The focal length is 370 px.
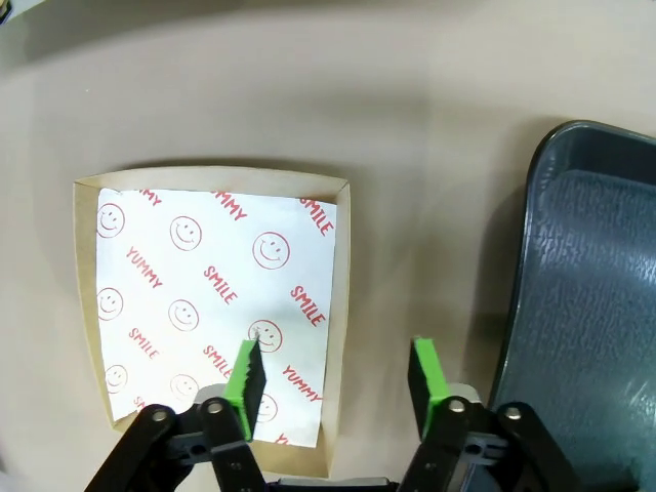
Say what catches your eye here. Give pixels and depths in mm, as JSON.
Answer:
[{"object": "empty box", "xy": [206, 277], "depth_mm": 170}, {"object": "black tray", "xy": [596, 287], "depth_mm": 153}]

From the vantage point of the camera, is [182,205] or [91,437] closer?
[182,205]

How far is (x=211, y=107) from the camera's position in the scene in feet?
0.516

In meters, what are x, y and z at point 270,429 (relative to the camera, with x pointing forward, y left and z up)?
(0.183, 0.034, -0.095)

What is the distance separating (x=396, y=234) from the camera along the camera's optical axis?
0.161 m

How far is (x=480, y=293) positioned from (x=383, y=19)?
0.132m

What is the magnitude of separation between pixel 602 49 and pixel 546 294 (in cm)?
12.9

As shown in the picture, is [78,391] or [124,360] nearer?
[124,360]

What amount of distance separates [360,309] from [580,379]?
12.9 cm

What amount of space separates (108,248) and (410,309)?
15.4cm

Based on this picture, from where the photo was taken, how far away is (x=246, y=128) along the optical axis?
0.518ft

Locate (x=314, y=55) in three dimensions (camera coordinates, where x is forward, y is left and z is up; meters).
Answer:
(0.148, 0.008, 0.088)

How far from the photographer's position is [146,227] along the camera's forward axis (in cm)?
16.8

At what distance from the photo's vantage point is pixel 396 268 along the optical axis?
165mm

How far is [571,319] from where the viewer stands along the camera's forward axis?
0.517 feet

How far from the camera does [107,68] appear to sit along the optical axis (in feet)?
0.518

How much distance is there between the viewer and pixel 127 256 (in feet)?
0.563
